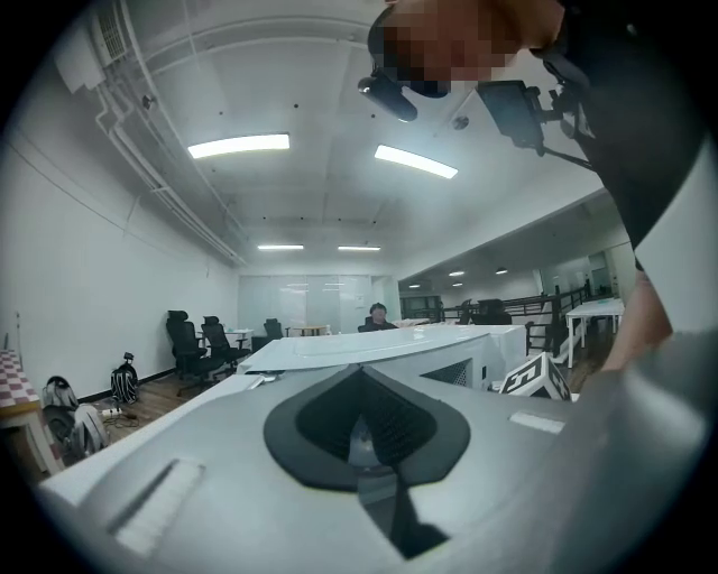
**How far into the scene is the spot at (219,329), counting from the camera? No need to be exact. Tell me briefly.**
2.7 meters, roughly.

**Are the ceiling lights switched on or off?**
Switched on

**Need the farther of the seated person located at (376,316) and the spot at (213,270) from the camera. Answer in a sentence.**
The spot at (213,270) lies farther out.

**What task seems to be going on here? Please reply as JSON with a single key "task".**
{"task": "someone wearing a head-mounted device is leaning over a large white machine, apparently working at it"}

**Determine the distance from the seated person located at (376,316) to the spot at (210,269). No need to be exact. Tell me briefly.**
Somewhere around 4.6 meters.

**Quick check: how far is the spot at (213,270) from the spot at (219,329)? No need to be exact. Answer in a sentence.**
That's roughly 2.2 meters.

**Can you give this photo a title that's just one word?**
Workspace

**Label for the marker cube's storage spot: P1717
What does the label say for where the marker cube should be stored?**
P1717

